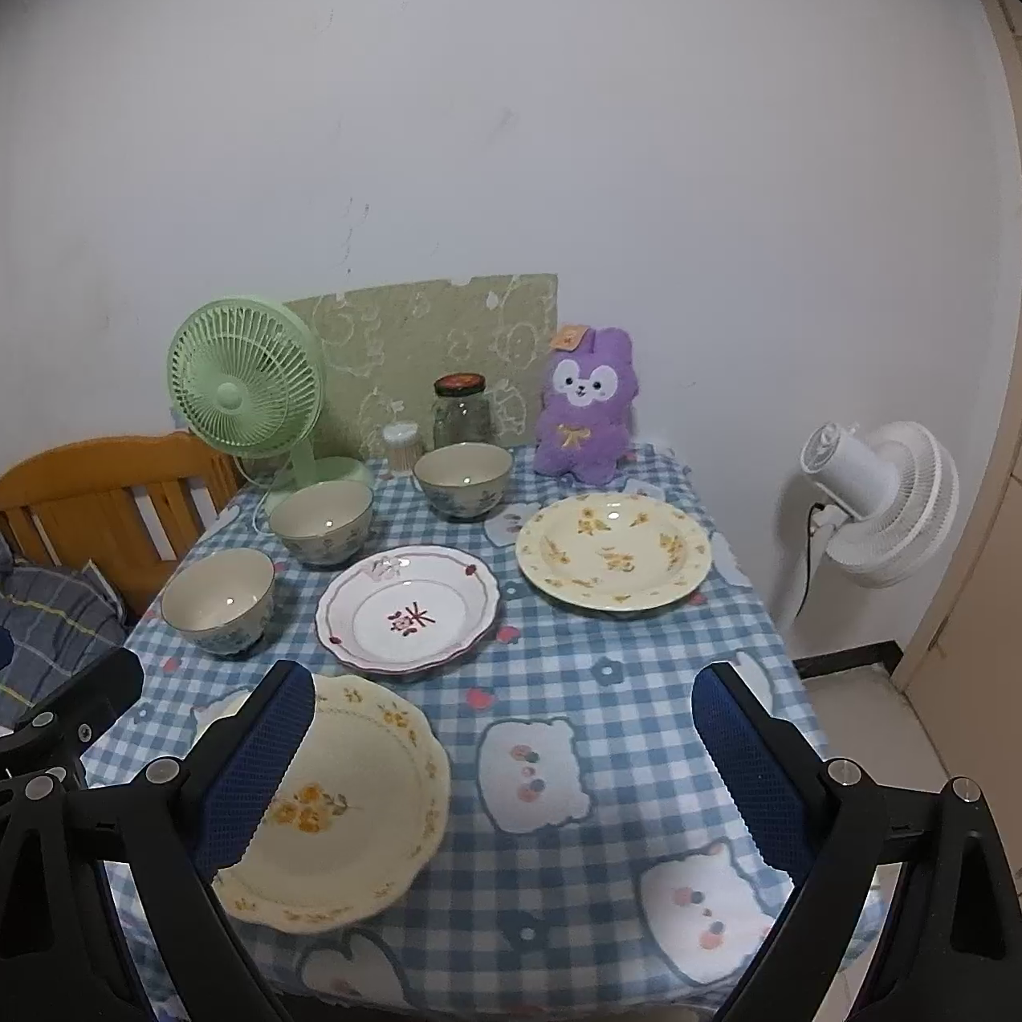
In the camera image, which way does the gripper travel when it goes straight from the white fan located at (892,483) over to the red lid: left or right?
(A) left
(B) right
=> A
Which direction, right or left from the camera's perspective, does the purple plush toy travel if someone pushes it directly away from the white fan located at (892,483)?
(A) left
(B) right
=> A
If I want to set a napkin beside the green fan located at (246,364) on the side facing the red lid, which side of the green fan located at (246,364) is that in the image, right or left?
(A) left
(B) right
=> B
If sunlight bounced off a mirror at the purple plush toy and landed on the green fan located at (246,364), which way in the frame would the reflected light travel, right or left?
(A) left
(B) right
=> A
